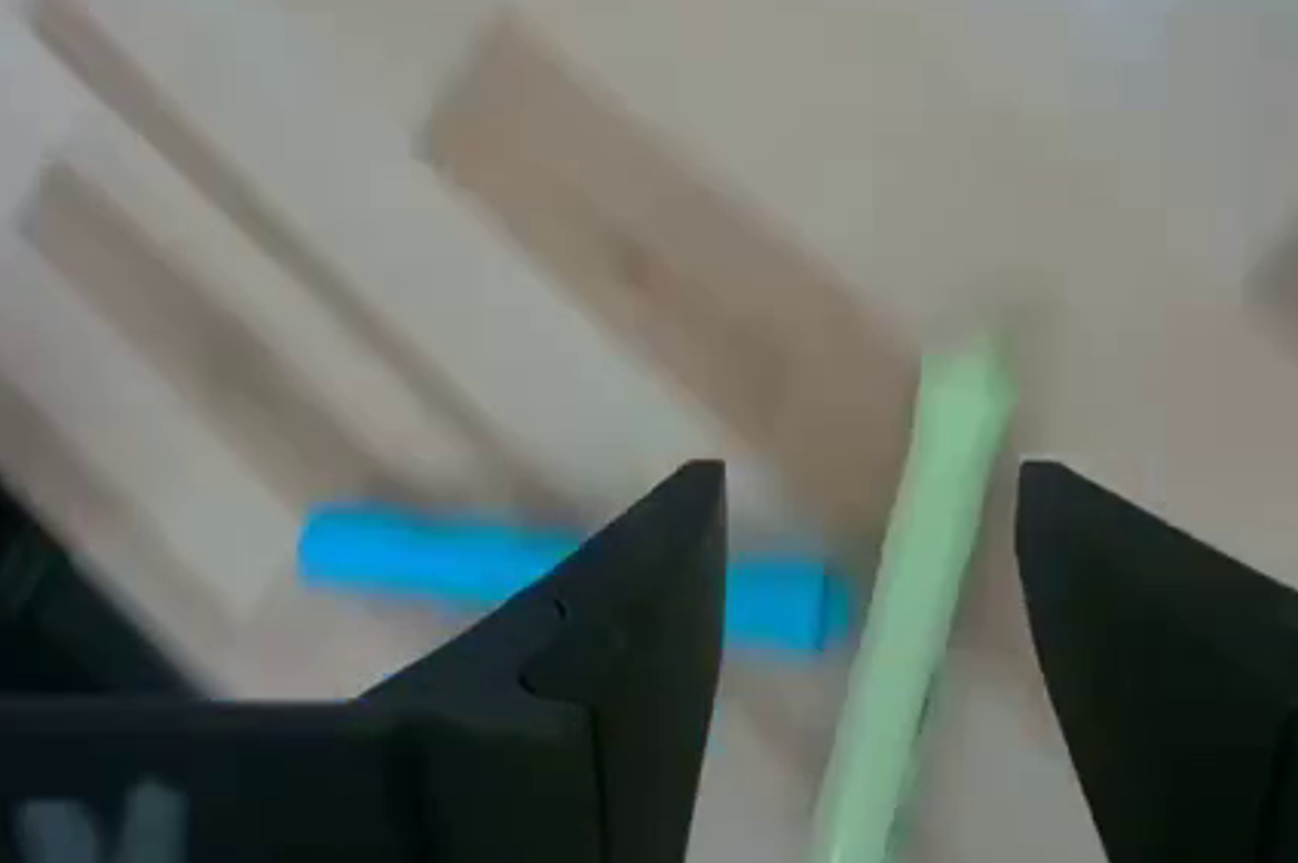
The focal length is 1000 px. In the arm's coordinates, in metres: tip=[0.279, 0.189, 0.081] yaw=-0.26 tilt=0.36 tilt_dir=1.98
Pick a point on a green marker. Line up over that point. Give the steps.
Green marker: at (962, 390)
Where the gripper would land: (941, 383)
Gap right in the picture ≈ 0.004 m
Gap up in the picture ≈ -0.001 m
Picture right, in the arm's axes = (cos(yaw), sin(yaw)) = (cos(-0.26), sin(-0.26)) = (0.966, -0.257)
Picture up, in the arm's axes = (-sin(yaw), cos(yaw)) = (0.257, 0.966)
Move = gap right × picture right + gap up × picture up = 0.004 × (0.966, -0.257) + (-0.001) × (0.257, 0.966) = (0.004, -0.002) m
Target = tip + move = (0.279, 0.189) + (0.004, -0.002) = (0.283, 0.187) m
Length of the move = √(0.004² + (-0.002)²) = 0.004 m
Lined up already (within 0.02 m)? 0.004 < 0.02, so yes
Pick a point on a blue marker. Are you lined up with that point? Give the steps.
Blue marker: at (378, 549)
Where the gripper would land: (941, 383)
Gap right in the picture ≈ -0.124 m
Gap up in the picture ≈ -0.041 m
Picture right, in the arm's axes = (cos(yaw), sin(yaw)) = (cos(-0.26), sin(-0.26)) = (0.966, -0.257)
Picture up, in the arm's axes = (-sin(yaw), cos(yaw)) = (0.257, 0.966)
Move = gap right × picture right + gap up × picture up = -0.124 × (0.966, -0.257) + (-0.041) × (0.257, 0.966) = (-0.130, -0.008) m
Target = tip + move = (0.279, 0.189) + (-0.130, -0.008) = (0.149, 0.181) m
Length of the move = √((-0.130)² + (-0.008)²) = 0.130 m
Lined up (within 0.02 m)? 0.130 ≥ 0.02, so no
